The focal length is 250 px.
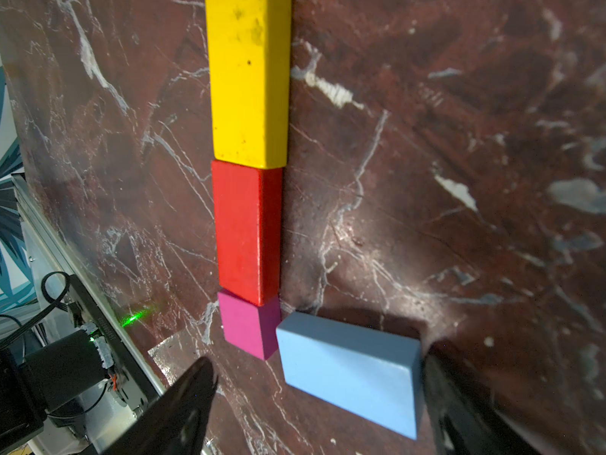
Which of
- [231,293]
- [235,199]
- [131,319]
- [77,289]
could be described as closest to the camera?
[235,199]

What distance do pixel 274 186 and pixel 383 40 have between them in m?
0.061

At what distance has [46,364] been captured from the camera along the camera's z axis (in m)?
0.279

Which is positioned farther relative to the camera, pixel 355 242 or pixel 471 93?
pixel 355 242

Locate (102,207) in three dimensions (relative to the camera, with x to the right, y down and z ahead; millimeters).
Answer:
(-184, -17, 244)

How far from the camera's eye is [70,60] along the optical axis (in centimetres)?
20.5

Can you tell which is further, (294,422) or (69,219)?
(69,219)

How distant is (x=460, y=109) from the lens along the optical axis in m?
0.069

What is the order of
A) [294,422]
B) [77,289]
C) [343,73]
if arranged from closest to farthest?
[343,73]
[294,422]
[77,289]

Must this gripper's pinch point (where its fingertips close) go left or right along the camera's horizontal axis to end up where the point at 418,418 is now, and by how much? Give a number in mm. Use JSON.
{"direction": "right", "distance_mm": 37}

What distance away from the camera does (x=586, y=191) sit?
0.192 ft

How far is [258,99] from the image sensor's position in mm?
91

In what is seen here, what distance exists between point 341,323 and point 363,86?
0.285ft

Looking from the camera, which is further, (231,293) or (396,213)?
(231,293)

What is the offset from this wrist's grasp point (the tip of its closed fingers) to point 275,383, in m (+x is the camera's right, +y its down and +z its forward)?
(-0.022, 0.039, 0.061)

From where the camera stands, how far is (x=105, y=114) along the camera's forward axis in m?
0.193

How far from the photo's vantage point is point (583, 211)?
60mm

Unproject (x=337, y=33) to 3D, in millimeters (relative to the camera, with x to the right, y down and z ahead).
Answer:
(12, -60, 83)

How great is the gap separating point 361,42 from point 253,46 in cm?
3.6

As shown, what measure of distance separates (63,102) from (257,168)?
24.7 cm

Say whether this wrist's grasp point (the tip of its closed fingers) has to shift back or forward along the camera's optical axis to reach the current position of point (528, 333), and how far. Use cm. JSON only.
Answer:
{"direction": "back", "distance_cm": 2.3}

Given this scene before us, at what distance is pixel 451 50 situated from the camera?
67 millimetres

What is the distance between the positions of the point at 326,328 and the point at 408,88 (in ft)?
0.295

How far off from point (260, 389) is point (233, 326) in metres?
0.058

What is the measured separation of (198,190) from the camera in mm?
151

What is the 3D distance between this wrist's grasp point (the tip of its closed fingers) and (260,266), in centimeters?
4.5

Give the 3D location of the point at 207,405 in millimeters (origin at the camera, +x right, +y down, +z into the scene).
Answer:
(-34, 59, 95)
